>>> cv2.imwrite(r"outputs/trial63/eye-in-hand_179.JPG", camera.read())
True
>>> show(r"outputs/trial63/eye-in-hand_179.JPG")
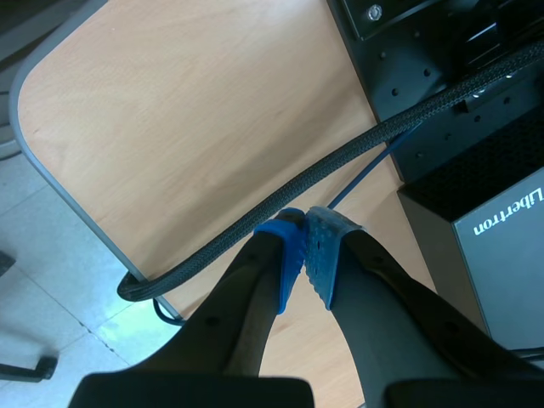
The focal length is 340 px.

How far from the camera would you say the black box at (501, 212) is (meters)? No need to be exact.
About 0.24m.
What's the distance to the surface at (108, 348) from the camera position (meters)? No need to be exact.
About 1.11m.
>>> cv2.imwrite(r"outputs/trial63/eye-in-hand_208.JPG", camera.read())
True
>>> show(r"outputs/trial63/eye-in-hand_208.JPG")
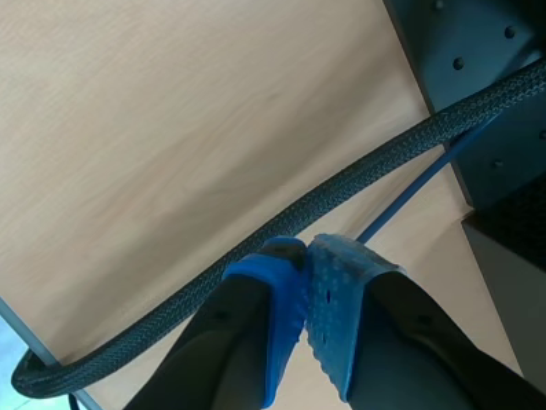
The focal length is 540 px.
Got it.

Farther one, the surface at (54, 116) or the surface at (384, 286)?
The surface at (54, 116).
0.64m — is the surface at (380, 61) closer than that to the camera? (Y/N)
Y.
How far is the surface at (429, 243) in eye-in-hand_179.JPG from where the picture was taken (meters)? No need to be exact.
About 0.30m.
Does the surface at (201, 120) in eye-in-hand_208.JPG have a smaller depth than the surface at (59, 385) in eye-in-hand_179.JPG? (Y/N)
Y.
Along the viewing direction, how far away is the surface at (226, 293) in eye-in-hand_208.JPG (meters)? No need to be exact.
About 0.10m.
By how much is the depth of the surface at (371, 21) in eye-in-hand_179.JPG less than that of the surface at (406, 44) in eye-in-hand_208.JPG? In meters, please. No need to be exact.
0.04m.
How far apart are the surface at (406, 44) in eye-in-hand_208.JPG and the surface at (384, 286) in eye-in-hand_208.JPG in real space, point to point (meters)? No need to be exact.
About 0.20m.
